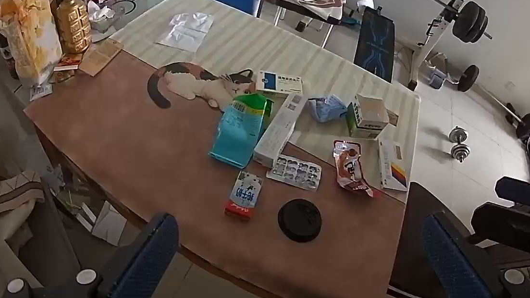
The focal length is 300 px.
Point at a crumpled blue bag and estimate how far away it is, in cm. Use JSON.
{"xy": [326, 108], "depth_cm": 72.5}
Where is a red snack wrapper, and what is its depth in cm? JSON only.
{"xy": [351, 170], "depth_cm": 65.5}
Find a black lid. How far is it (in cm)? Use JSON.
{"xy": [299, 218], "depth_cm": 54.8}
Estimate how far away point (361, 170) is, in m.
0.664
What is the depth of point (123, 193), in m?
0.480
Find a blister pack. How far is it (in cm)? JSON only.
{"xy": [295, 173], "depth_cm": 61.9}
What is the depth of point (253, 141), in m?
0.608
